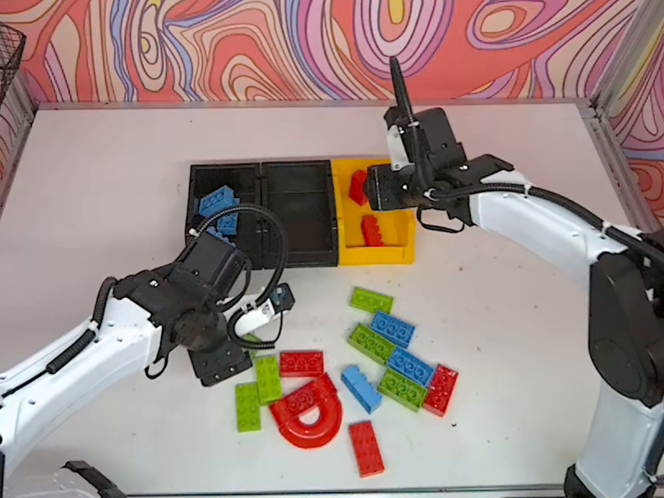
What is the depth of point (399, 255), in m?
0.97
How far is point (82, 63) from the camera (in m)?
1.20
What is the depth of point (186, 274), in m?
0.67
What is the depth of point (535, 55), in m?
1.21
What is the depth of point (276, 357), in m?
0.88
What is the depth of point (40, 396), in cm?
46.7
